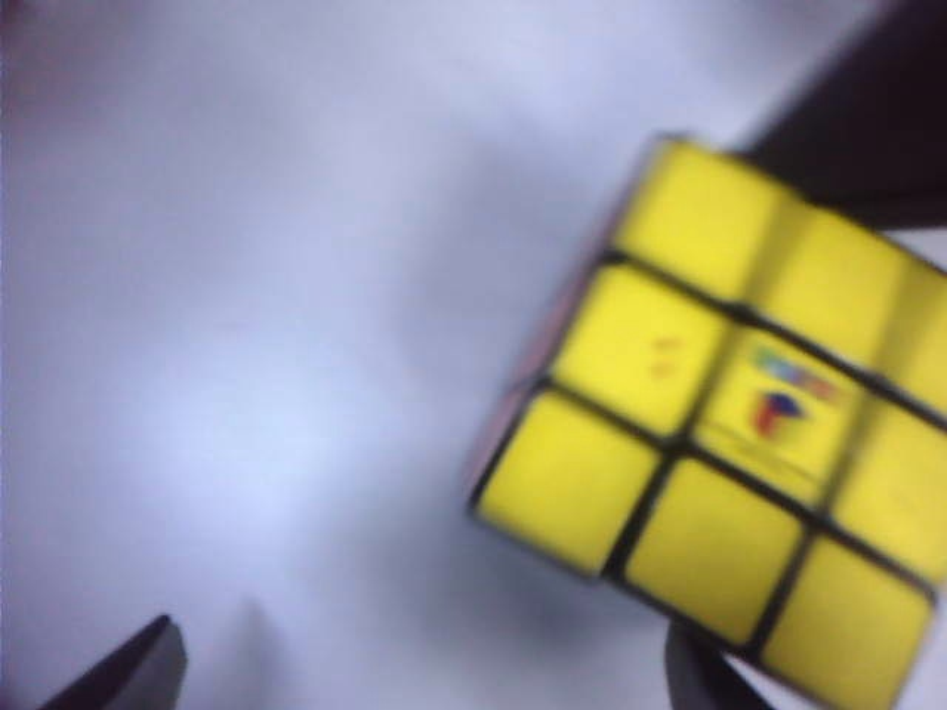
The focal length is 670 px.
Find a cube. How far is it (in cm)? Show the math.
Position in the image: (715, 437)
Opposite edges: (666, 611), (866, 231)
Span in pixels = sqrt((866 - 666)^2 + (611 - 231)^2) = 429 px
Real span ≈ 5.6 cm
Distance from the camera = focal length * real span / span in pixels = 670 * 5.6 / 429 = 8.7 cm
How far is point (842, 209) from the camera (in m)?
0.098
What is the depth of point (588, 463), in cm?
8.0
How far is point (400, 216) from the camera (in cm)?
14.5
